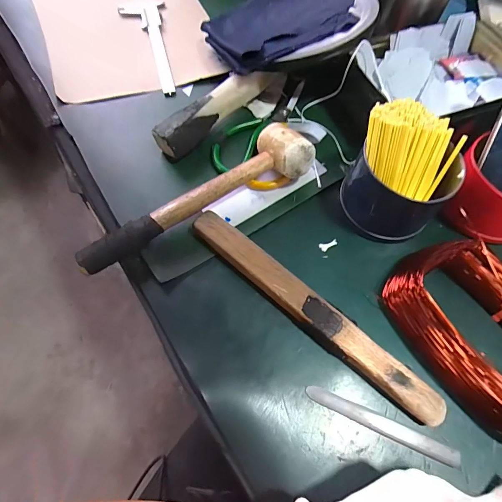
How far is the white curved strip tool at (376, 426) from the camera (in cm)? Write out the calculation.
Opposite edges: (305, 389), (461, 462)
True size parallel to the image plane ≈ 14.6 cm
Size in the image = √((461 - 305)² + (462 - 389)²) = 172 px
Focal length ≈ 330 px
Distance from the camera = focal length × true size / size in the image = 330 × 14.6 / 172 = 28.0 cm
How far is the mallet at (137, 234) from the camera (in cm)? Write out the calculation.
Opposite edges: (88, 274), (300, 135)
True size parallel to the image plane ≈ 26.5 cm
Size in the image = √((300 - 88)² + (274 - 135)²) = 254 px
Distance from the camera = focal length × true size / size in the image = 330 × 26.5 / 254 = 34.4 cm
